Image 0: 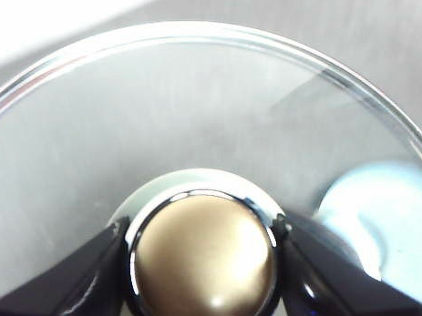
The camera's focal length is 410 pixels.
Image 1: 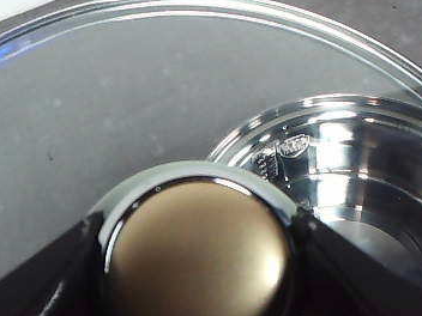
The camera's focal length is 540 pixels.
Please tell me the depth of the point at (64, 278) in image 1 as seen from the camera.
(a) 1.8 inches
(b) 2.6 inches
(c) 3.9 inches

c

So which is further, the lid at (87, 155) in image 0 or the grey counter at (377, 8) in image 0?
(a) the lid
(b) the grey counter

b

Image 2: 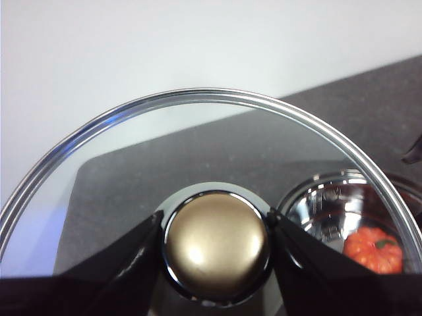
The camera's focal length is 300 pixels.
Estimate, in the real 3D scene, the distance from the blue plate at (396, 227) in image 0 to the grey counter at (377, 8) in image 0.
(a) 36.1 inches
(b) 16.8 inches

b

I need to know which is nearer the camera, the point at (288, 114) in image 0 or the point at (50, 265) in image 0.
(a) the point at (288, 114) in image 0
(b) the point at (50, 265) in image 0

b

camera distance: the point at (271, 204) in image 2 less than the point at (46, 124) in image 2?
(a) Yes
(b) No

a

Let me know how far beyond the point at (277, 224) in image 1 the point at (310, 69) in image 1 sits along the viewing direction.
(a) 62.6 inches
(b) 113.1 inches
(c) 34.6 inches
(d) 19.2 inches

d

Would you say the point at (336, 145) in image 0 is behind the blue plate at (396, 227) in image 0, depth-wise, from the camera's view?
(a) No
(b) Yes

b

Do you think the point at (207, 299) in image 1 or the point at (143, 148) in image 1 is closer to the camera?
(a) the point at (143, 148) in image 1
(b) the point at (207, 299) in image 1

b

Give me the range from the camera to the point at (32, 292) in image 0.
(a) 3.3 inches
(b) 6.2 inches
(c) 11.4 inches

a

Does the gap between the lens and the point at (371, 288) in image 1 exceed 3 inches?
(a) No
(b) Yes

b

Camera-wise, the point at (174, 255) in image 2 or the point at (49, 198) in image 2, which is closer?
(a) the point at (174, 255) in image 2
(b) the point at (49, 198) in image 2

a

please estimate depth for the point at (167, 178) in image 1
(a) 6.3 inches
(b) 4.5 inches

b

